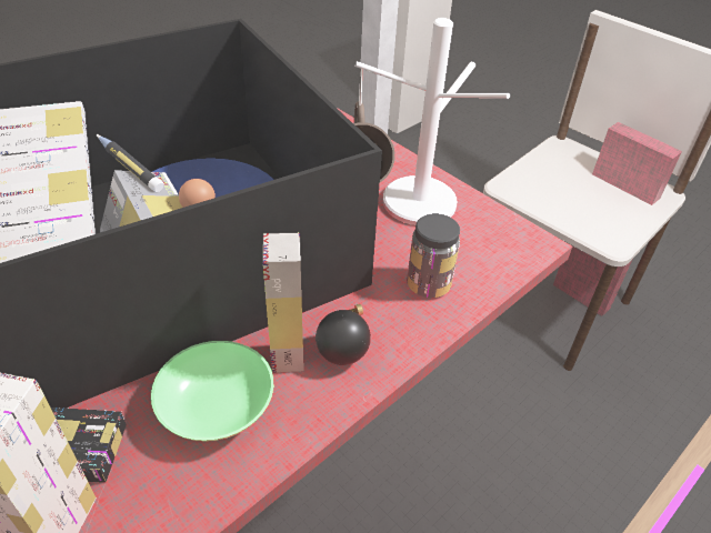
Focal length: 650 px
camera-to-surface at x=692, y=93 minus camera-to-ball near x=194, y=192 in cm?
89.4
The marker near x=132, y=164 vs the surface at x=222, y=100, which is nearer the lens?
marker near x=132, y=164
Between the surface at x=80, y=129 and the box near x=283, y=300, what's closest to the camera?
box near x=283, y=300
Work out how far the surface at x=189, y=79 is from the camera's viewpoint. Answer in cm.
99.5
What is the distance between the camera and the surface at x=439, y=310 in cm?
86.3
